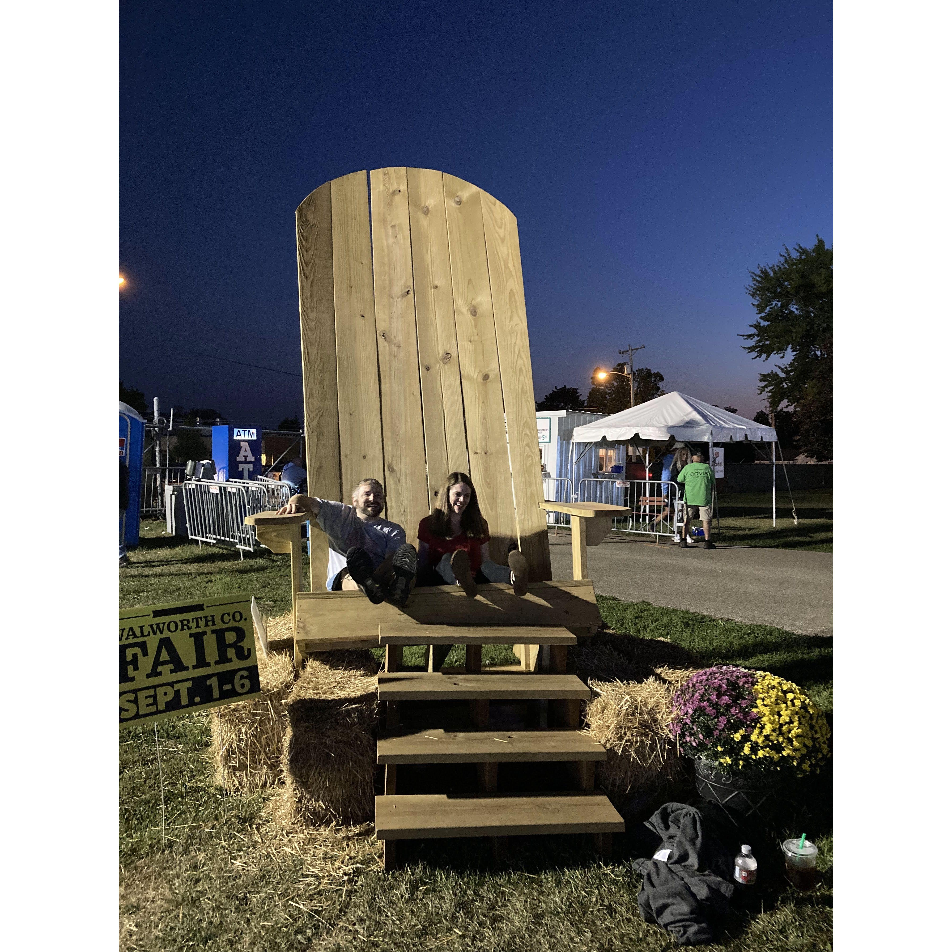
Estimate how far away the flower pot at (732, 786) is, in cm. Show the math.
Edge pixels: (694, 762), (782, 782)
Real span ~ 33.5 cm
Span in the image = sqrt((782 - 694)**2 + (782 - 762)**2) = 90 px
Focal length ~ 670 px
Distance from the camera = focal length * real span / span in the image = 670 * 33.5 / 90 = 249.4 cm
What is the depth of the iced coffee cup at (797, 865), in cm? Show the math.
Edge pixels: (797, 838), (807, 890)
Real span ~ 16.9 cm
Span in the image = sqrt((807 - 797)**2 + (890 - 838)**2) = 53 px
Distance from the camera = focal length * real span / span in the image = 670 * 16.9 / 53 = 213.6 cm
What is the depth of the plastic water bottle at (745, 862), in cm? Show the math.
Edge pixels: (746, 844), (744, 885)
Real span ~ 13.2 cm
Span in the image = sqrt((746 - 744)**2 + (885 - 844)**2) = 41 px
Distance from the camera = focal length * real span / span in the image = 670 * 13.2 / 41 = 215.7 cm
